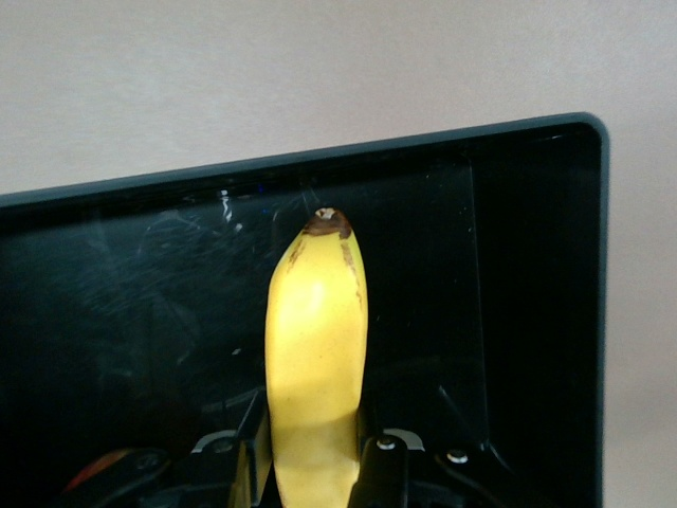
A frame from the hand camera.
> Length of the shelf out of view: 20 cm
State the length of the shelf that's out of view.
20 cm
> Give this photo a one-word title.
Banana
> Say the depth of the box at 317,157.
5.2 inches
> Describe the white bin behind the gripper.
The bin is actually black, with some scuffs on its inside surface.
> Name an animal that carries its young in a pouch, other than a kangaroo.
A wombat carries its young in a pouch.
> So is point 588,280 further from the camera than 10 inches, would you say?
no
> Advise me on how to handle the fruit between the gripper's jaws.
Hold it with a light, even grip so the soft flesh doesn't bruise.
